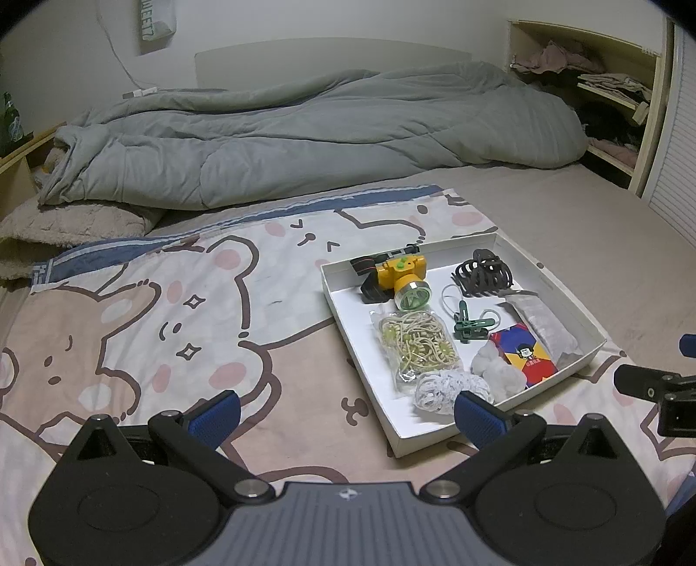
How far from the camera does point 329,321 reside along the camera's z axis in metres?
0.435

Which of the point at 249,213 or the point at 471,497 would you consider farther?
the point at 249,213

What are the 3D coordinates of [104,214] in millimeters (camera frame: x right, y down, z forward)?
(-532, -226, 540)

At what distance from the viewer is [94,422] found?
0.239 ft

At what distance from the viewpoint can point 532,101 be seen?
2.885 feet

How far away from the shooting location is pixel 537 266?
47.8cm

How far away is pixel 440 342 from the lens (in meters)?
0.373

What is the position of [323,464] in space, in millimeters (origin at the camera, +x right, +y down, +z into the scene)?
(-22, 142, 294)

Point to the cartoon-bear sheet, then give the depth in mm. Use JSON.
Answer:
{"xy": [152, 305], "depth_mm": 460}

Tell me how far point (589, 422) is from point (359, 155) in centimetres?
79.4

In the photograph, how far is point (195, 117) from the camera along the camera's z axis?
27.99 inches

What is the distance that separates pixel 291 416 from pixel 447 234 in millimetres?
443

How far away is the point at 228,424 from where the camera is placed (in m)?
0.123

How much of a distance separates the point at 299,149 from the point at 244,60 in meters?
0.594

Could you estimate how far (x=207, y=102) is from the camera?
736 mm

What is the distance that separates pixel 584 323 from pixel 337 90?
1.003 metres

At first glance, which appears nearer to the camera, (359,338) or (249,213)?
(359,338)

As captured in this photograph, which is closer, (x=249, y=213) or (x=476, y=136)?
(x=249, y=213)
